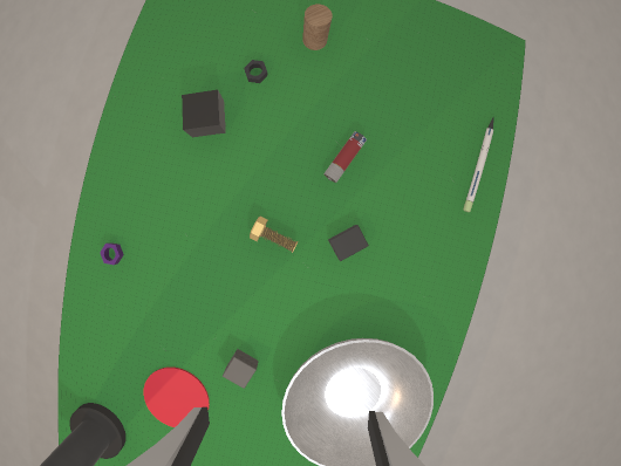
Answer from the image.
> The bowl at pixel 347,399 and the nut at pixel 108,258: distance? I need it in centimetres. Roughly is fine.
approx. 36 centimetres
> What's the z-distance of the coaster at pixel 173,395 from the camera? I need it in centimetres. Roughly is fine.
approx. 45 centimetres
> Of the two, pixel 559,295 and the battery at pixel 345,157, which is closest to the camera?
the battery at pixel 345,157
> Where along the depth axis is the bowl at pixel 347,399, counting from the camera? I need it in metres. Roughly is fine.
approx. 0.46 metres
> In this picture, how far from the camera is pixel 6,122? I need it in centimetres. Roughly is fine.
approx. 105 centimetres
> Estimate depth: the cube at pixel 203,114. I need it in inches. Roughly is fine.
approx. 16 inches
